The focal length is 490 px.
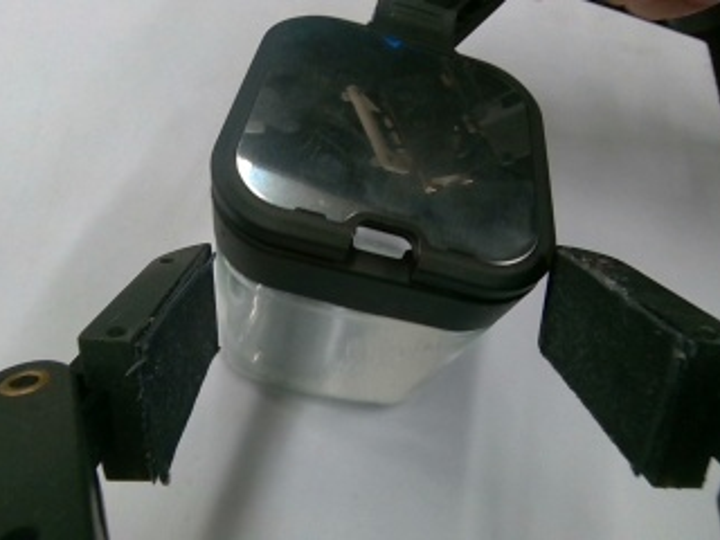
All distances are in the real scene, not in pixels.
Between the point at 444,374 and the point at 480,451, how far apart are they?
0.091 feet

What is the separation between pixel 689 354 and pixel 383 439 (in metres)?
0.107

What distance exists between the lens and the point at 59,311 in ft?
0.512

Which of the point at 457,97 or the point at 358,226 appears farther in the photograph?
the point at 457,97

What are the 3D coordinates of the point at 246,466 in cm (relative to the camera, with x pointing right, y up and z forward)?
(-3.5, -6.0, 14.5)

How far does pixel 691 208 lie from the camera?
257 mm

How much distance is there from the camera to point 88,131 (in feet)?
0.646

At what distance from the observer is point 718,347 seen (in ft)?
0.229

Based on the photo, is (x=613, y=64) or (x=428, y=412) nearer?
(x=428, y=412)

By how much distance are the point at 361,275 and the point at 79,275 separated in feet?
0.387

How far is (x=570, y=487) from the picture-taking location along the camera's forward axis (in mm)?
166

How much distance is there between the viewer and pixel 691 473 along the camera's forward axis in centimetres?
7.7

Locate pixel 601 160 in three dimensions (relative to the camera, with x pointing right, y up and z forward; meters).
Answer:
(0.125, 0.057, 0.260)

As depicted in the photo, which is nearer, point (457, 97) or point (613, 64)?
point (457, 97)

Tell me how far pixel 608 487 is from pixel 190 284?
158 mm

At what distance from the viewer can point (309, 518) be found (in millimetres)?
142

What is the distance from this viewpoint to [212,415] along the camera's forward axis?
15.1 cm

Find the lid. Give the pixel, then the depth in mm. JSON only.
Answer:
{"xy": [383, 147], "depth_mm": 112}
